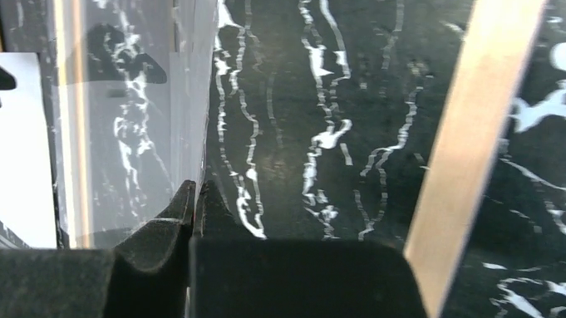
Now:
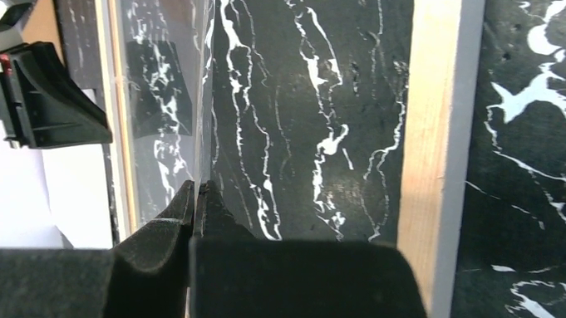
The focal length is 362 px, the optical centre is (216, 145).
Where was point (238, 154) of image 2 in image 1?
[219, 140]
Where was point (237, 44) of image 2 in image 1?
[227, 22]
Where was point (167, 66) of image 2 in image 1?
[136, 37]
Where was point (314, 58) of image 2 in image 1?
[319, 48]
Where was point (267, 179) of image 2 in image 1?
[251, 168]
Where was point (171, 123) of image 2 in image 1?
[138, 100]
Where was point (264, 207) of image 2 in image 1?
[245, 196]
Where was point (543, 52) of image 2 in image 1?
[565, 68]
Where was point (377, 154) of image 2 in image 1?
[379, 152]
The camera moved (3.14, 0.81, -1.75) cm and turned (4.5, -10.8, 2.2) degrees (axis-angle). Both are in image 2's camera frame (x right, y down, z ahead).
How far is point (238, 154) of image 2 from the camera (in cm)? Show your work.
Match in image 1: (219, 140)
Lens distortion: small
With the camera's turn undone = (219, 140) rotated by (-4.5, 10.8, -2.2) degrees = (289, 167)
Disparity in x = 289 - 238 = 51 px
Pixels from centre = 289 - 216 = 73 px
Depth = (focal length × move right - pixels from centre × move ahead) / disparity = (362 × 3.14 - 73 × (-1.75)) / 51 = (1136.68 - (-127.75)) / 51 = 1264.43 / 51 = 24.8 cm
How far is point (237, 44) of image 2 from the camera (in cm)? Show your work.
Match in image 1: (227, 22)
Lens distortion: small
With the camera's turn undone = (227, 22) rotated by (-4.5, 10.8, -2.2) degrees = (291, 49)
Disparity in x = 291 - 237 = 54 px
Pixels from centre = 291 - 216 = 75 px
Depth = (focal length × move right - pixels from centre × move ahead) / disparity = (362 × 3.14 - 75 × (-1.75)) / 54 = (1136.68 - (-131.25)) / 54 = 1267.93 / 54 = 23.5 cm
